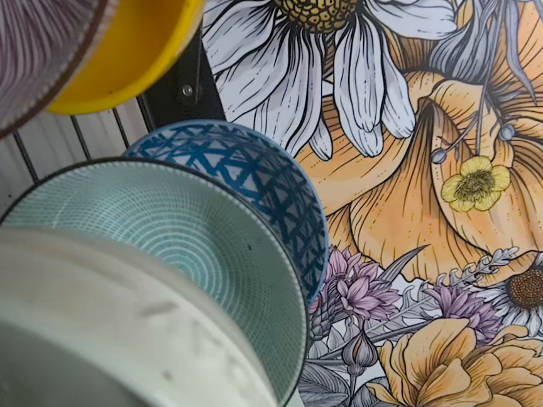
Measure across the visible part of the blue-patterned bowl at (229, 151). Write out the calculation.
Actual size ≈ 9.9 cm
Opposite edges: (171, 125), (327, 254)
Apparent size = √((327 - 171)² + (254 - 125)²) = 202 px
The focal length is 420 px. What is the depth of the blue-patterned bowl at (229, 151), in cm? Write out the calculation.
Distance from the camera = focal length · actual size / apparent size = 420 · 9.9 / 202 = 20.6 cm
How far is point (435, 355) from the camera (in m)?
0.549
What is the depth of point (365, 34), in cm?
38.4
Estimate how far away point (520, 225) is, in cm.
45.1
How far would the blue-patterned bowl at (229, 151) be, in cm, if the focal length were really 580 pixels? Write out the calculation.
Distance from the camera = focal length · actual size / apparent size = 580 · 9.9 / 202 = 28.4 cm
